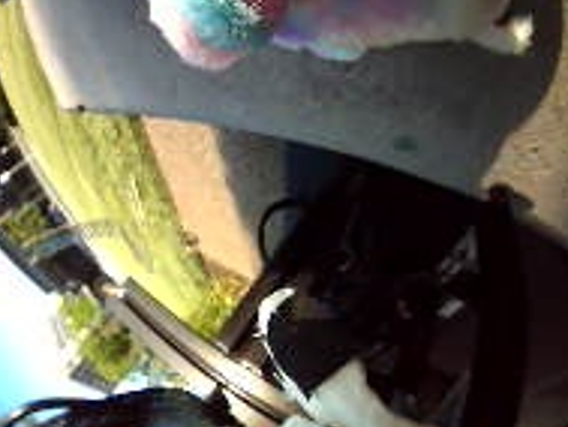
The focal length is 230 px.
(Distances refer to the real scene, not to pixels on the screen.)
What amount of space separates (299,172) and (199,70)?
0.286 m

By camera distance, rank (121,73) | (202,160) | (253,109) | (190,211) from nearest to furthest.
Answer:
(253,109) < (121,73) < (202,160) < (190,211)

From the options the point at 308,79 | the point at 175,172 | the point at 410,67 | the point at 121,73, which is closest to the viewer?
the point at 410,67

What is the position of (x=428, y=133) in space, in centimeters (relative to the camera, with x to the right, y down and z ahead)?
(9.5, -5.1, 13.3)

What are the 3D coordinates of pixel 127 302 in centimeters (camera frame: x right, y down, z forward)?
(-17.8, 10.4, 21.5)

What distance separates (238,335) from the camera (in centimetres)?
16.4

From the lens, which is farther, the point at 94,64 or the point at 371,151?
the point at 94,64

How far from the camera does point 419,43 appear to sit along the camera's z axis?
3.92 inches

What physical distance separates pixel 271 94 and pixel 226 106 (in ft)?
0.162

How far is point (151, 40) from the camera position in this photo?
0.165m

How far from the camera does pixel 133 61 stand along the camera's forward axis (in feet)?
0.630

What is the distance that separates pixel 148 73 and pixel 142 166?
154.1 centimetres

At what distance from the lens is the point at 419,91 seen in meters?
0.119

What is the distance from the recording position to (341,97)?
0.476 ft

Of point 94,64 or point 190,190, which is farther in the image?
point 190,190

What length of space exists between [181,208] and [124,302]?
1.528 meters

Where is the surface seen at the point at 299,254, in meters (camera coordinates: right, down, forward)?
(0.015, 0.038, 0.215)

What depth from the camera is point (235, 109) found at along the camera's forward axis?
0.190 metres

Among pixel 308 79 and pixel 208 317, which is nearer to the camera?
pixel 308 79

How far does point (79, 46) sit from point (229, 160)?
2.742 feet

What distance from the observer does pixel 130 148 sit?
4.424ft

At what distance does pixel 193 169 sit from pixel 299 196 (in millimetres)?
945

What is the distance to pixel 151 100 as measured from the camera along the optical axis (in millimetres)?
226
